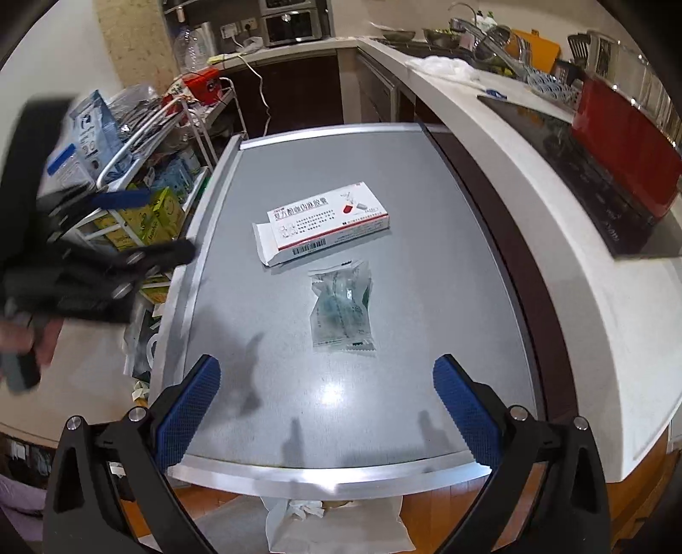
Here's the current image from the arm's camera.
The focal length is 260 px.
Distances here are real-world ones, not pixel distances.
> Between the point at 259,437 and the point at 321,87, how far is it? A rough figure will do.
141 centimeters
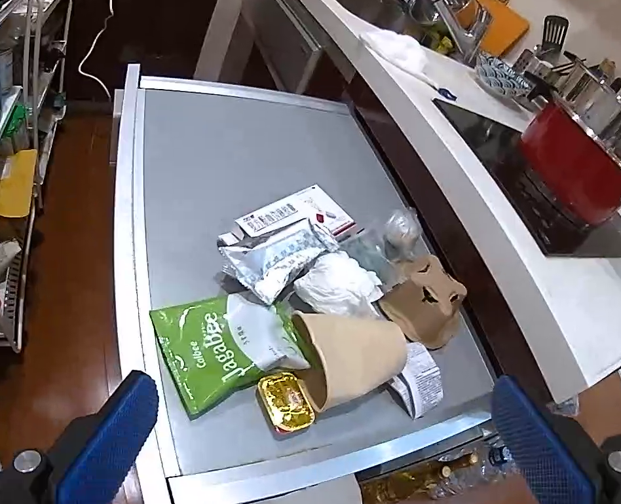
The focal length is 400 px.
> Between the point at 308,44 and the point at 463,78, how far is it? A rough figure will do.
34 centimeters
